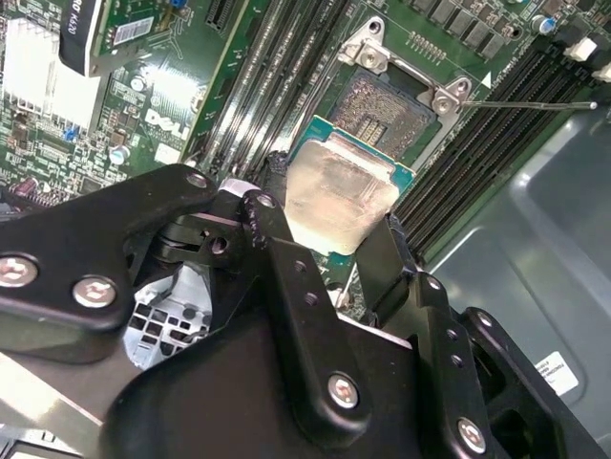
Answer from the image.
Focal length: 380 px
Q1. Which sits further from the lens, pixel [577, 37] or the cpu near [342, 197]?
A1. Pixel [577, 37].

Q2. Distance between the cpu near [342, 197] and pixel [433, 62] please
A2. About 4.0 in.

Q3. Depth-wise, which is further back, pixel [416, 163] or pixel [136, 205]?
A3. Pixel [416, 163].

Q4. Tell me the distance from the viewpoint to pixel [121, 93].
A4. About 8.0 in.

Q5. Give me the depth of pixel [392, 321].
A5. About 4.5 in.

Q6. Range to pixel [225, 199]?
A6. About 4.5 in.

Q7. Along the viewing direction, how far away is pixel [433, 62]?
A7. About 7.5 in.

Q8. Please estimate how far pixel [225, 199] lies from pixel [416, 163].
A8. About 5.6 in.

